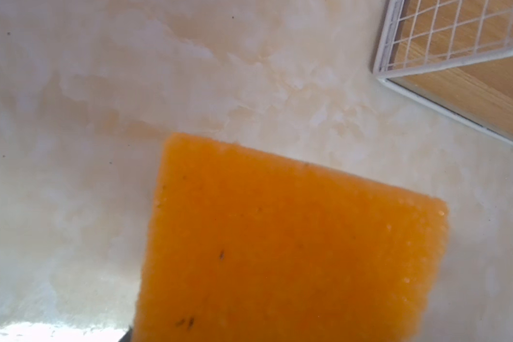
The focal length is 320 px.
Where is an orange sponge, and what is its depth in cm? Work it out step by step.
Pixel: (293, 260)
Opposite edges: (140, 290), (409, 337)
Apparent size = √((409 − 140)² + (337 − 290)²) = 273 px
Actual size ≈ 6.2 cm
Distance = focal length × actual size ÷ apparent size = 320 × 6.2 ÷ 273 = 7.3 cm
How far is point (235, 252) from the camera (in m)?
0.070
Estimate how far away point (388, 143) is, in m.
0.214
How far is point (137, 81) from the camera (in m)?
0.155
